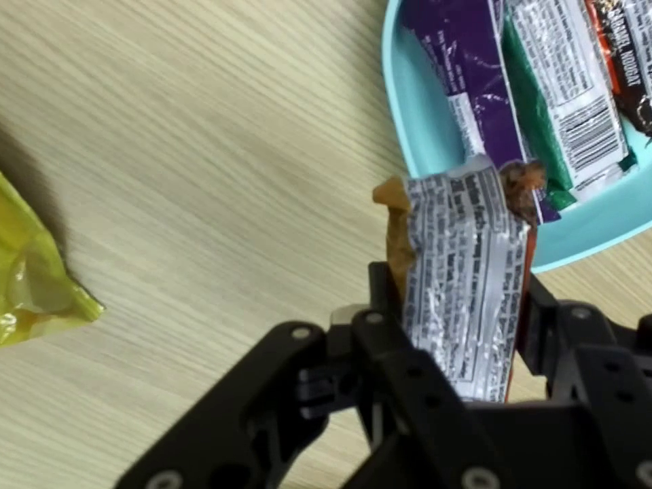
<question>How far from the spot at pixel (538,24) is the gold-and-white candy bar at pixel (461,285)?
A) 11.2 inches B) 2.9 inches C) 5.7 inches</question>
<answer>C</answer>
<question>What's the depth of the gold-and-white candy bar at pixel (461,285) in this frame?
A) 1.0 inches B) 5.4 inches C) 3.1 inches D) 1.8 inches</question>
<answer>B</answer>
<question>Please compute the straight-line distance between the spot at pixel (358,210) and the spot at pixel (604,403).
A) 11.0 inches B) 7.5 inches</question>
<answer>B</answer>
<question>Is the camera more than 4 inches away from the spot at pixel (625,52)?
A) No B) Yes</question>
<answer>B</answer>
